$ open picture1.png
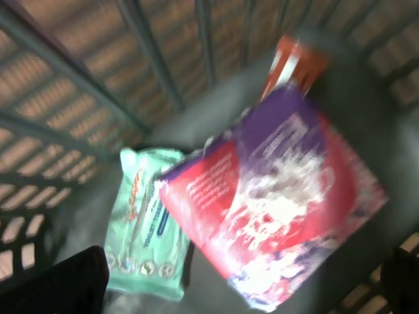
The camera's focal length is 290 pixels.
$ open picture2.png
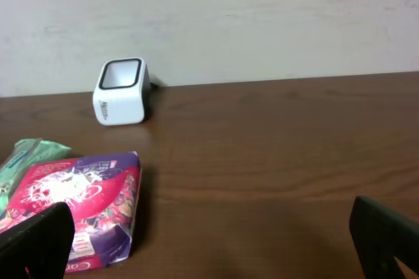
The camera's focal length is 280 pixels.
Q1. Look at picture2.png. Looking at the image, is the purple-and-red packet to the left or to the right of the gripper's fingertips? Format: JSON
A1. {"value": "left"}

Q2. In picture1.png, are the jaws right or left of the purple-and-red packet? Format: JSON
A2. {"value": "left"}

